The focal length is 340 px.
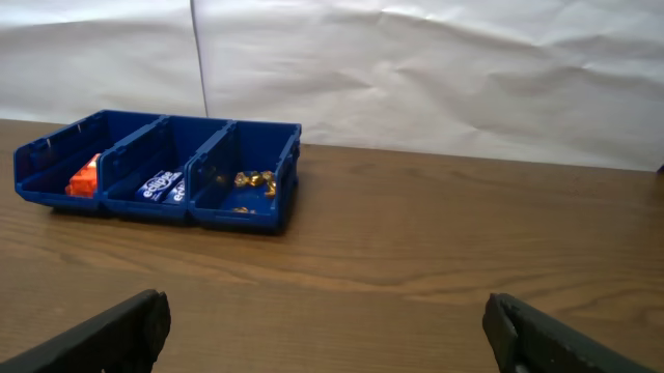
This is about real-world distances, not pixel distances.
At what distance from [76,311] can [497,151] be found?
0.62 metres

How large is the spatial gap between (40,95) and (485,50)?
0.79 meters

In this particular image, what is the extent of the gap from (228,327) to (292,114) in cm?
39.7

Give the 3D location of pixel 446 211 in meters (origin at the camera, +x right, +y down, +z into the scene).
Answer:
(0.155, 0.030, 0.452)

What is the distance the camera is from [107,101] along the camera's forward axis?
2.034ft

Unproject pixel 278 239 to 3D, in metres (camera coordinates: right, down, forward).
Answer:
(-0.058, 0.057, 0.385)

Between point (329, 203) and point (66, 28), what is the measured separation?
0.54 metres

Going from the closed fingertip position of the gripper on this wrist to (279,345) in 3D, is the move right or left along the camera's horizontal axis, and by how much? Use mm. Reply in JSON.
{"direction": "left", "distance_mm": 41}

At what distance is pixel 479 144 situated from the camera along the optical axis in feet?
1.94

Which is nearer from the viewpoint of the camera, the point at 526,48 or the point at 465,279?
the point at 465,279

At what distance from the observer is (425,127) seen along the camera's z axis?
58.2 centimetres

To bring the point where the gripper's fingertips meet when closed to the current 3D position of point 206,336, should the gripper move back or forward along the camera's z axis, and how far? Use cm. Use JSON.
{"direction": "forward", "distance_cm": 17.4}

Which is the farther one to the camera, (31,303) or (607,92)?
(607,92)

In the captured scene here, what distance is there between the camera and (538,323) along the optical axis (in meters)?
0.08

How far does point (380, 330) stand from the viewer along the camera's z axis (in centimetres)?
28.8

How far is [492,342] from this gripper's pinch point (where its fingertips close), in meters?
0.05

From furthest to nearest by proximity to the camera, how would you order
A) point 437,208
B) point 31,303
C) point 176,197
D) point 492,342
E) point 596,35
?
1. point 596,35
2. point 437,208
3. point 176,197
4. point 31,303
5. point 492,342

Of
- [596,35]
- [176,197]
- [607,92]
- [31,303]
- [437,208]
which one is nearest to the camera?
[31,303]

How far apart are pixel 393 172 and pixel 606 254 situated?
0.29m

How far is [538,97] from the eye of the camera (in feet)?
1.79

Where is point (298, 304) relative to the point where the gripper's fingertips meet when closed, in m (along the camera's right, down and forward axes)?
(-0.029, 0.073, 0.208)

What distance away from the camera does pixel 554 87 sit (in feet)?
1.76

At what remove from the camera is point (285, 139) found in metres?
0.48

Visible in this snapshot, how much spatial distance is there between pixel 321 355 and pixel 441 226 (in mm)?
232

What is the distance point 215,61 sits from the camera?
559mm

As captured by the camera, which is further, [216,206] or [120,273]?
[216,206]

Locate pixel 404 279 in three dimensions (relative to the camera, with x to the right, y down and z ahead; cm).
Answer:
(7.5, 9.0, 34.2)
